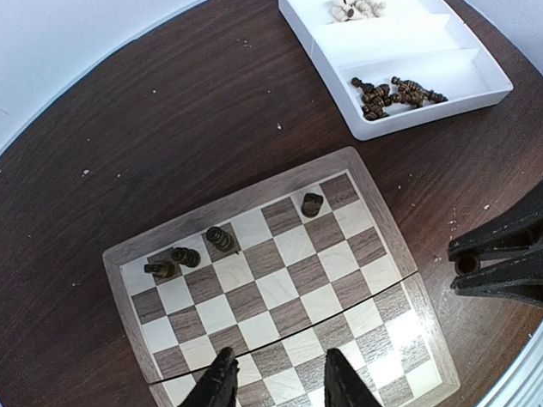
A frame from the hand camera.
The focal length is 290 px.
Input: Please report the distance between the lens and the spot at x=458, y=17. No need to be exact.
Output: 33 centimeters
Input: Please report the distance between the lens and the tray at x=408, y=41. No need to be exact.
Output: 36 centimeters
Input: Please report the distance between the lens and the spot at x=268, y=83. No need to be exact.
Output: 34 centimeters
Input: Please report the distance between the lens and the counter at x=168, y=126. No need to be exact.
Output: 33 centimeters
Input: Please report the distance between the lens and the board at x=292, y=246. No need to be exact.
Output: 26 centimeters
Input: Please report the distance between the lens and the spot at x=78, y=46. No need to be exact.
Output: 35 centimeters
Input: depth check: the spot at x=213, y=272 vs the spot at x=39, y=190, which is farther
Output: the spot at x=39, y=190
